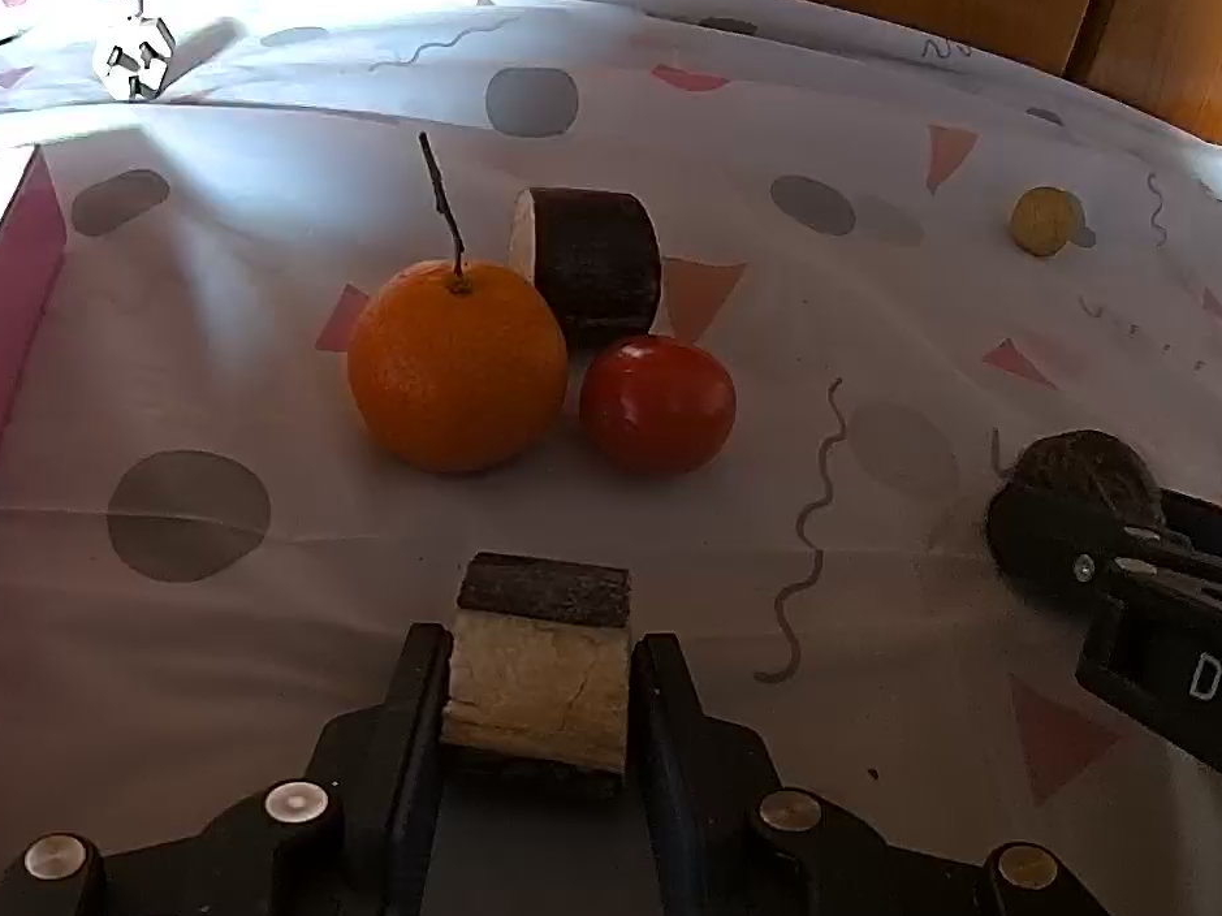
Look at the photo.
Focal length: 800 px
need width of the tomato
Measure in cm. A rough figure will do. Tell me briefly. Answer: Something like 3 centimetres.
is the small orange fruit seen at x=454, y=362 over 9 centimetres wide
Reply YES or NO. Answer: NO
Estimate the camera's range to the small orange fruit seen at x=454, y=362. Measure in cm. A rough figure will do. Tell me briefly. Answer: I'd estimate 13 centimetres.
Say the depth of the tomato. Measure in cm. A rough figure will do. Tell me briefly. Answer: 15 centimetres from the camera.
